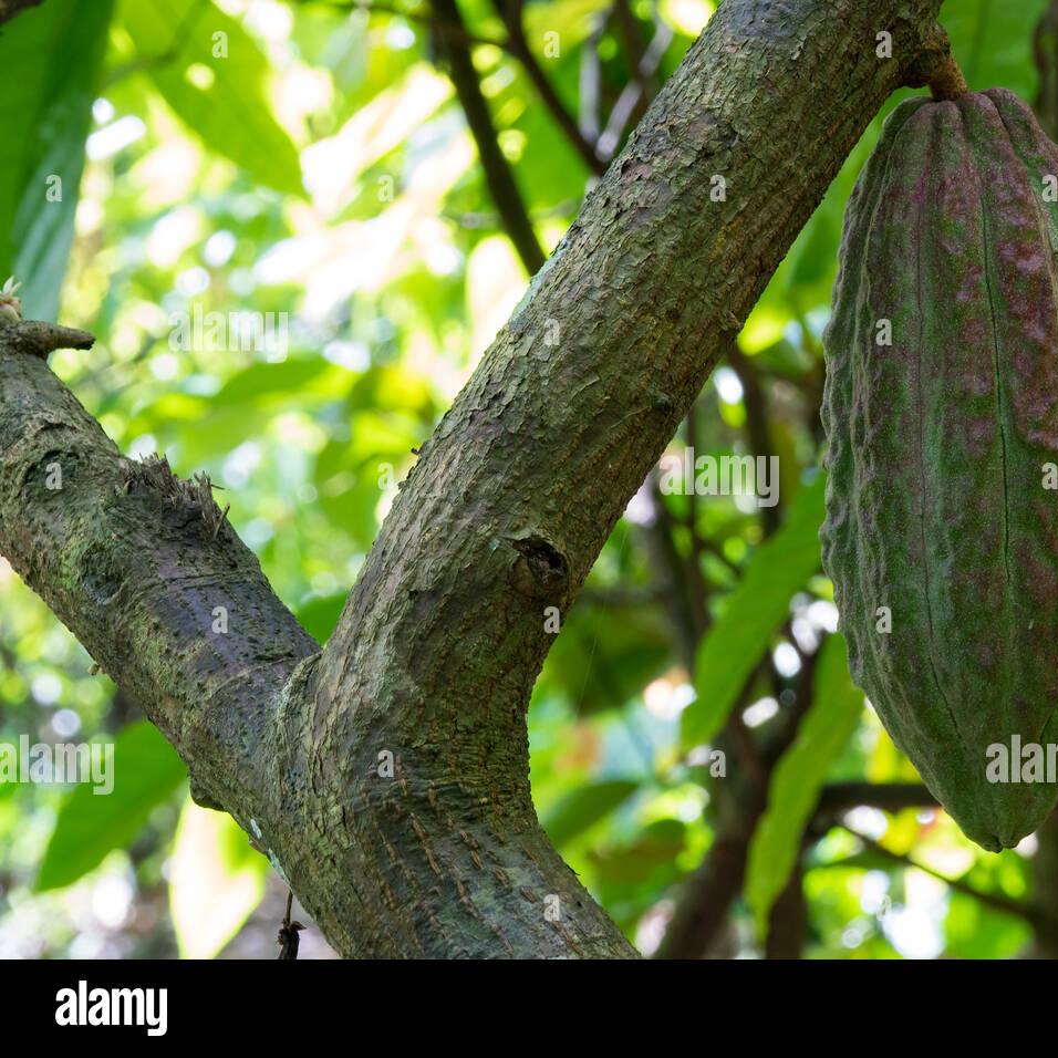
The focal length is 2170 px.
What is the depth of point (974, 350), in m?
0.54
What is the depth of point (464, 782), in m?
0.49
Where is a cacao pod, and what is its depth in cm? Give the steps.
Position in the image: (982, 450)
Endpoints: (970, 94), (998, 848)
Size in pixels = sqrt((998 - 970)**2 + (848 - 94)**2) = 755 px
Physical size ~ 19.0 cm
Distance = focal length * physical size / size in pixels = 2170 * 19.0 / 755 = 54.6 cm
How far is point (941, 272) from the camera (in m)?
0.55
